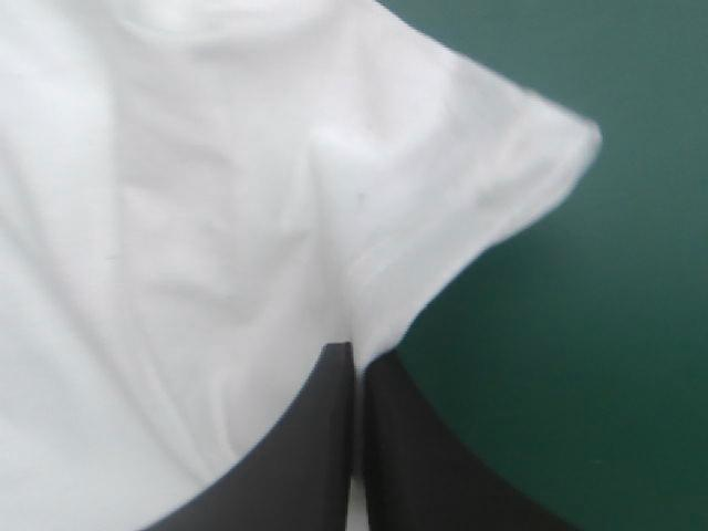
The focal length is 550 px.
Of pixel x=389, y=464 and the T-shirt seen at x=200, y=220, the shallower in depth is pixel x=389, y=464.
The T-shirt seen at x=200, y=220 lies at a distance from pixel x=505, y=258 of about 10.1 cm.
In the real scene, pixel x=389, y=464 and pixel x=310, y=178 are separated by 11.2 cm, point to point.
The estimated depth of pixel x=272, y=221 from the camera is 18.0 cm.
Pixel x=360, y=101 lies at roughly 17.1 cm from the camera.
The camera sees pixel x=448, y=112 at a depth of 16.7 cm.
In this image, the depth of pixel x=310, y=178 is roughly 17.3 cm.
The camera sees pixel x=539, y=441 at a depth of 18.9 cm.
